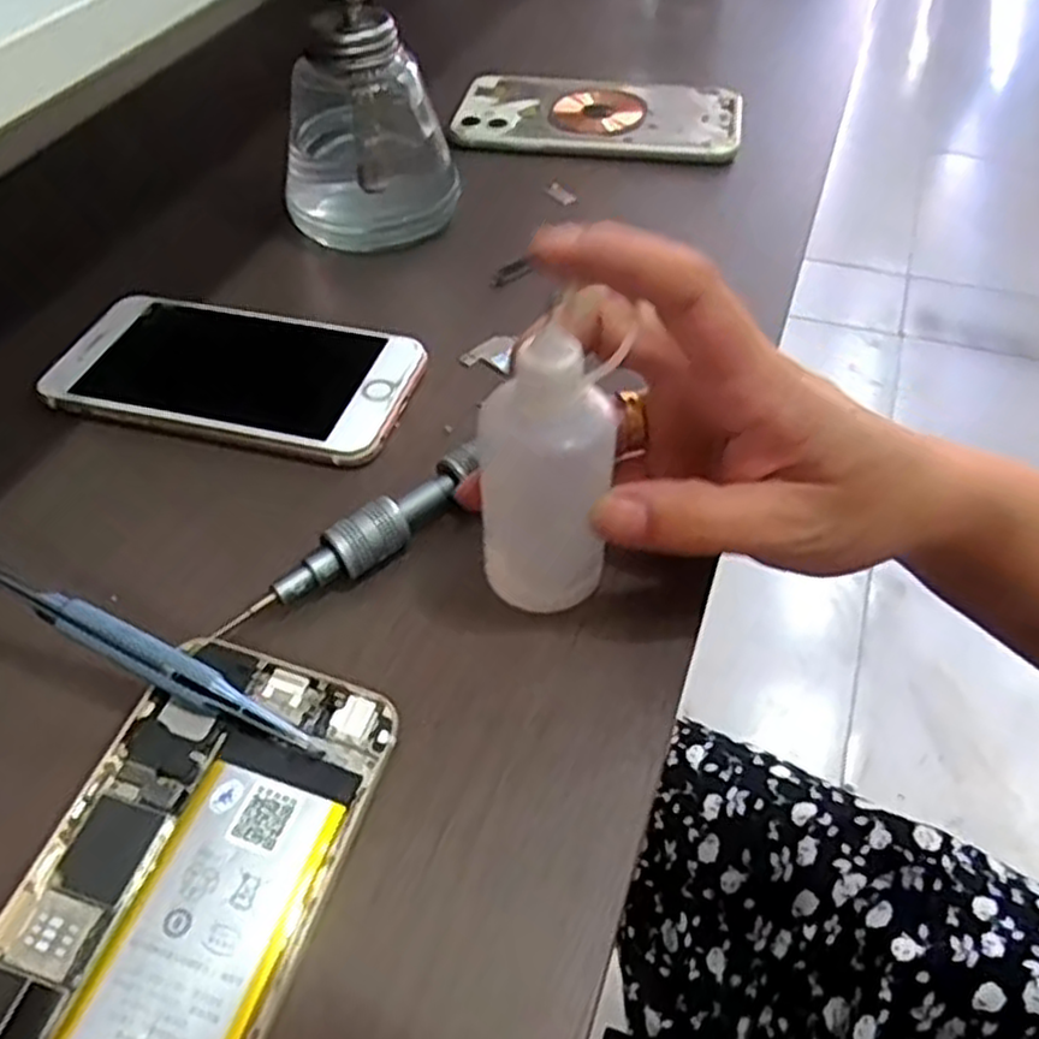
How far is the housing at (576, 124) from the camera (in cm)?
46.0
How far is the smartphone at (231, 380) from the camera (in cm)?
32.8
